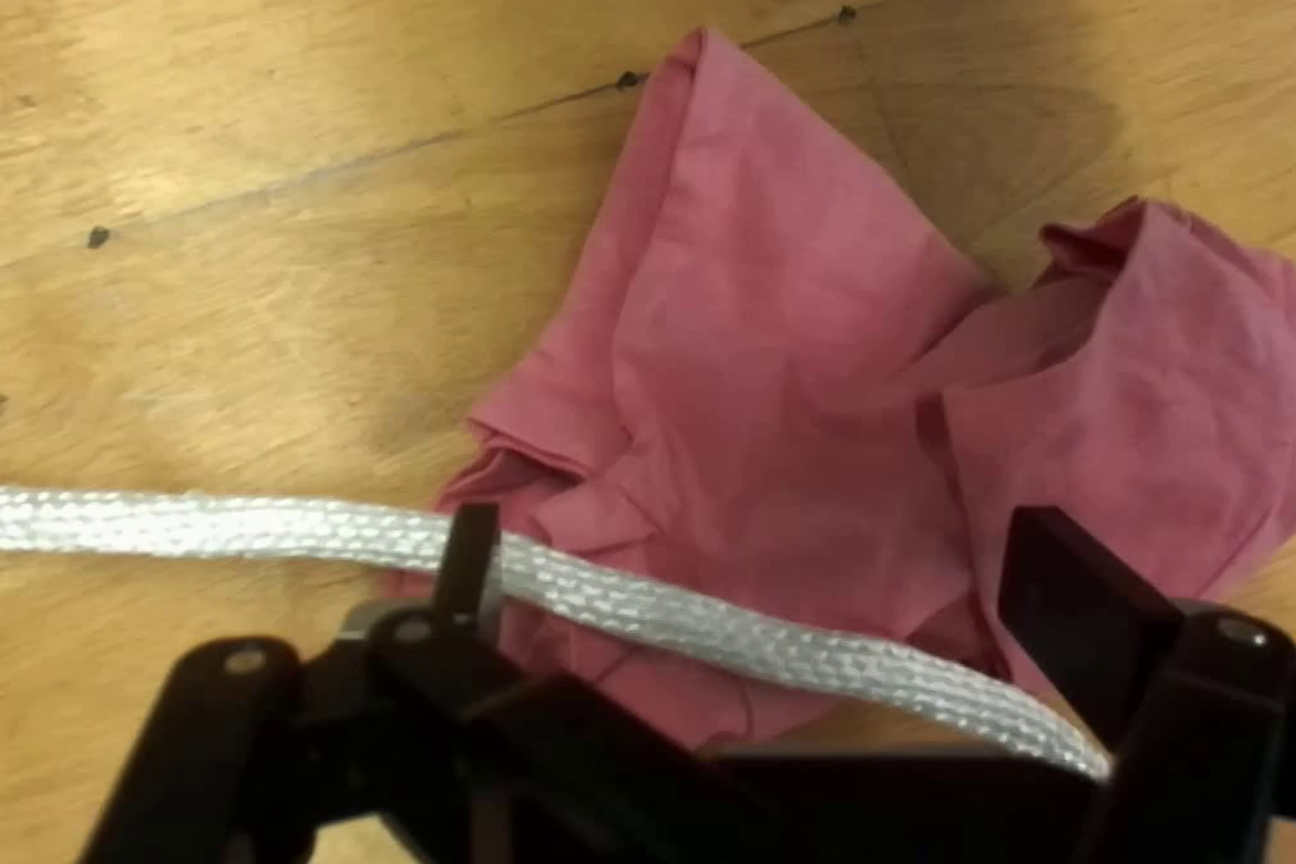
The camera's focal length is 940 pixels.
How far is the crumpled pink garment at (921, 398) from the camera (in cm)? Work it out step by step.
Physical span ≈ 17.6 cm
Opposite edges: (578, 269), (1286, 536)
Span in the image = sqrt((1286 - 578)^2 + (536 - 269)^2) = 757 px
Depth = focal length * physical span / span in the image = 940 * 17.6 / 757 = 21.9 cm
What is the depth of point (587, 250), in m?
0.25
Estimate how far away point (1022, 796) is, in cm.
9.0
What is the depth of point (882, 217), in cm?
22.8
